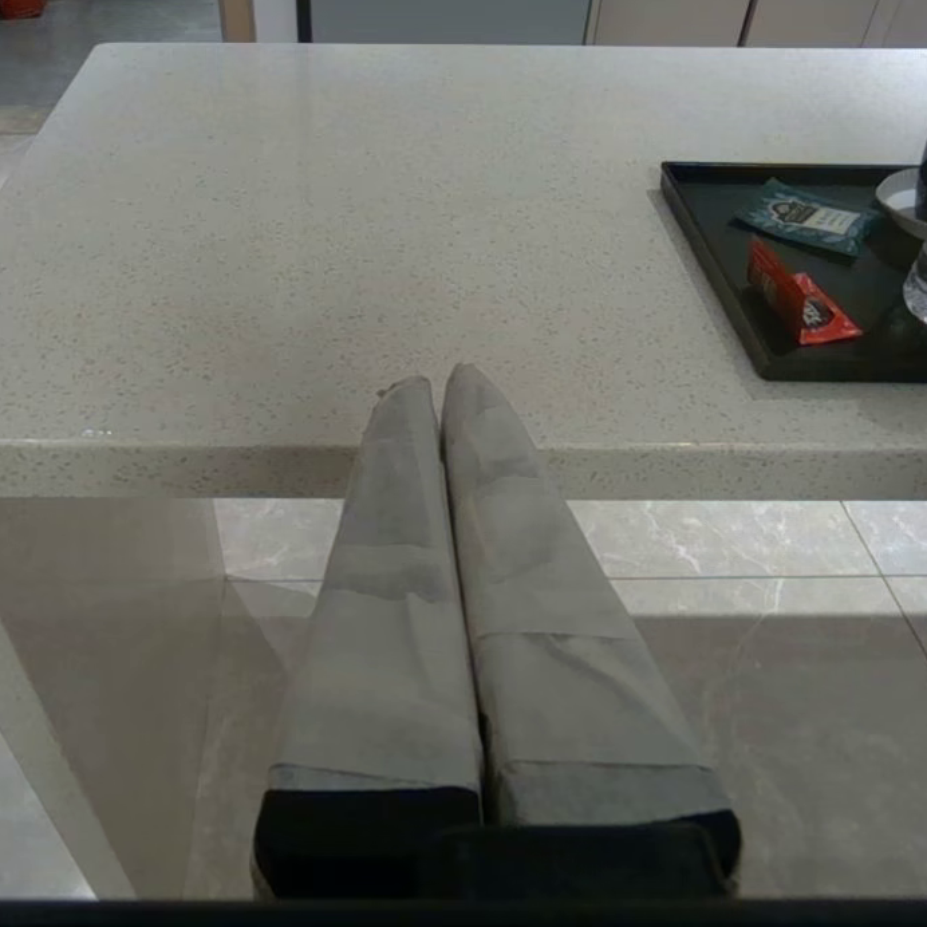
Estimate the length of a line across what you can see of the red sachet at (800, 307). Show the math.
Real span ≈ 7.0 cm
Edges: (749, 256), (834, 341)
Span in the image = √((834 - 749)² + (341 - 256)²) = 120 px
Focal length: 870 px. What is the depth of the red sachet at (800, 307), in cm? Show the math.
Distance from the camera = focal length × real span / span in the image = 870 × 7.0 / 120 = 50.8 cm
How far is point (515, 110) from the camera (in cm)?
75.6
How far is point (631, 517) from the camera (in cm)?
154.2
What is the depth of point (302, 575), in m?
1.469
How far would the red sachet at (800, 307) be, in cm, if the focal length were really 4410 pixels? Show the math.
Distance from the camera = focal length × real span / span in the image = 4410 × 7.0 / 120 = 257.2 cm
